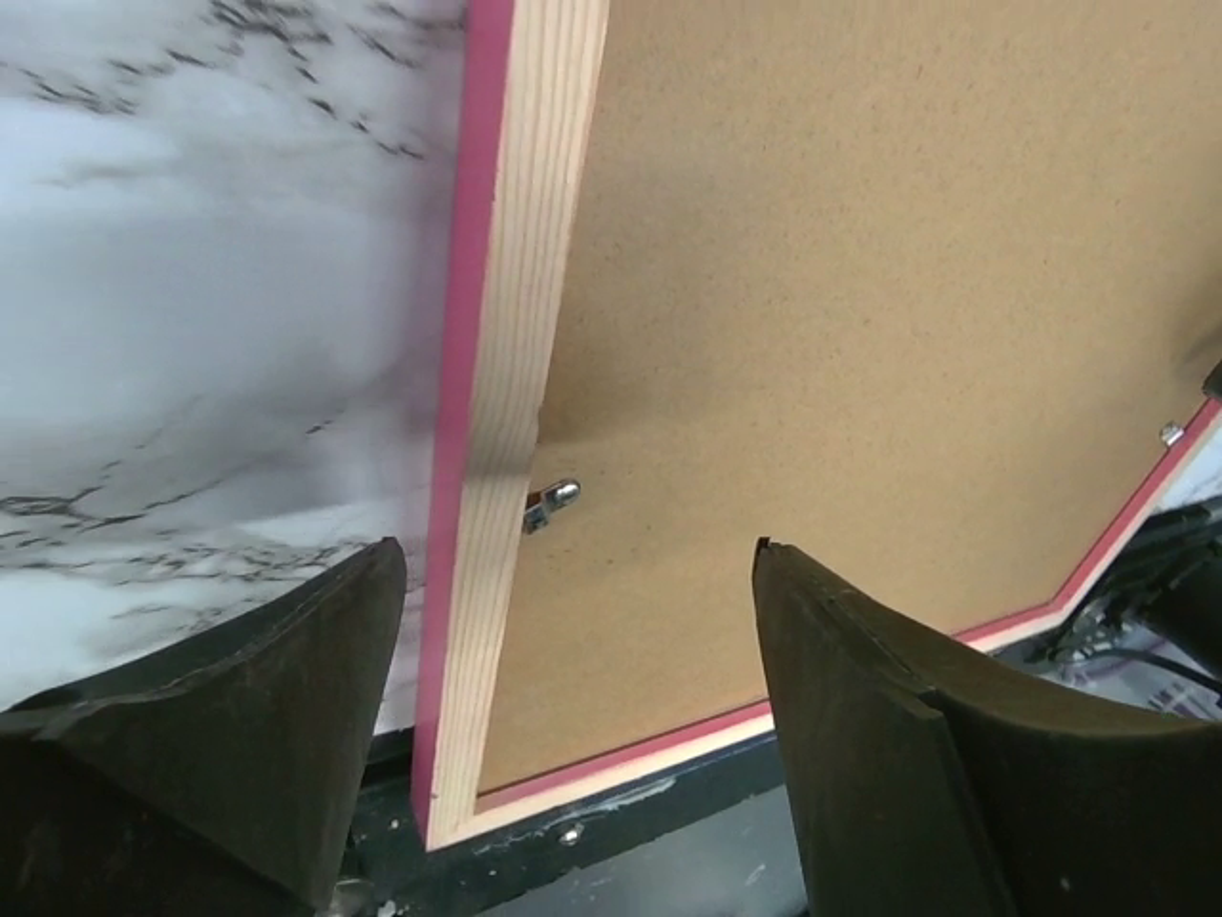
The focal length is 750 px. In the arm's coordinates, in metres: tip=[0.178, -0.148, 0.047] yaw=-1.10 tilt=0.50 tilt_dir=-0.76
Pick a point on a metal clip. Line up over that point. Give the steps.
Metal clip: at (545, 501)
Spot straight below the gripper: (538, 492)
Error right in the picture ~ 0.005 m
Error up in the picture ~ -0.014 m
Picture right, in the arm's axes = (cos(yaw), sin(yaw)) = (cos(-1.10), sin(-1.10)) = (0.454, -0.891)
Picture up, in the arm's axes = (-sin(yaw), cos(yaw)) = (0.891, 0.454)
Move = error right * picture right + error up * picture up = 0.005 * (0.454, -0.891) + (-0.014) * (0.891, 0.454) = (-0.010, -0.011) m
Goal = tip + move = (0.178, -0.148) + (-0.010, -0.011) = (0.168, -0.159) m
Length of the move = sqrt((-0.010)**2 + (-0.011)**2) = 0.015 m
Lined up before moving (within 0.02 m)? 0.015 < 0.02, so yes
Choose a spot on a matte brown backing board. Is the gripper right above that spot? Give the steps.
Matte brown backing board: at (892, 316)
Spot straight below the gripper: (538, 492)
Error right in the picture ~ 0.106 m
Error up in the picture ~ 0.012 m
Picture right, in the arm's axes = (cos(yaw), sin(yaw)) = (cos(-1.10), sin(-1.10)) = (0.454, -0.891)
Picture up, in the arm's axes = (-sin(yaw), cos(yaw)) = (0.891, 0.454)
Move = error right * picture right + error up * picture up = 0.106 * (0.454, -0.891) + 0.012 * (0.891, 0.454) = (0.059, -0.089) m
Goal = tip + move = (0.178, -0.148) + (0.059, -0.089) = (0.237, -0.237) m
Length of the move = sqrt(0.059**2 + (-0.089)**2) = 0.107 m
Lined up (within 0.02 m)? 0.107 >= 0.02, so no
